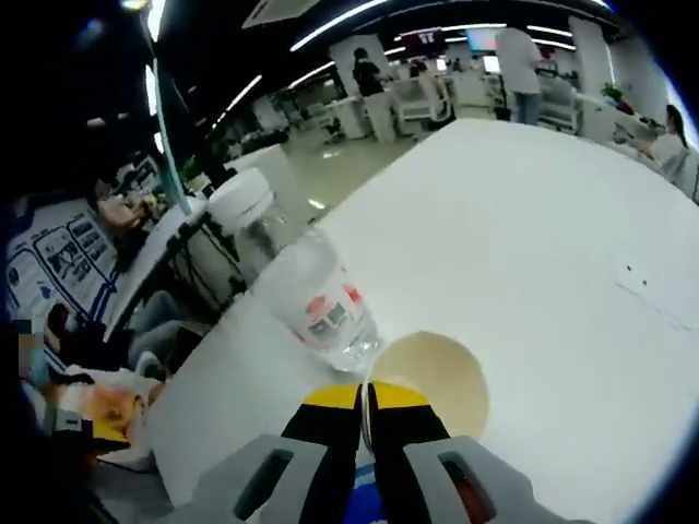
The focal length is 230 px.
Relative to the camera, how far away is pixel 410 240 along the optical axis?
29.2 centimetres

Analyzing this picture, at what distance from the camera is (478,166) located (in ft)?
1.216

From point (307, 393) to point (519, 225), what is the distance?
0.317m

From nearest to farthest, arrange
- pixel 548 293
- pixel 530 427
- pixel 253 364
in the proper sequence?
pixel 530 427, pixel 548 293, pixel 253 364

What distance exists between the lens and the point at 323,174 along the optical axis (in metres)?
2.768

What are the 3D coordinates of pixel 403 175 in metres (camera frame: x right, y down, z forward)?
(0.087, -0.192, 0.425)

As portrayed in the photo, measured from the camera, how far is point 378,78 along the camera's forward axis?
2.115m

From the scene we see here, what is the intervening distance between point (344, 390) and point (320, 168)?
3.289m

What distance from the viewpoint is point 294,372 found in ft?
0.704

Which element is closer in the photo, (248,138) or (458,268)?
(458,268)

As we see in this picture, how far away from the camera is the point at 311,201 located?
229.7 centimetres

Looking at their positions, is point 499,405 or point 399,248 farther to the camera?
point 399,248

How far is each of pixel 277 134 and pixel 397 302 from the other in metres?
4.829

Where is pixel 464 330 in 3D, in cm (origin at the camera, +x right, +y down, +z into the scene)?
(9.5, 5.3, 19.0)

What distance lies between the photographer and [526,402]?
126 millimetres

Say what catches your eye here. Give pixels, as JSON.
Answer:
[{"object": "clear plastic bottle", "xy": [311, 295]}]

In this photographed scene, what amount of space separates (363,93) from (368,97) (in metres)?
0.093

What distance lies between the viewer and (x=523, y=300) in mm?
185
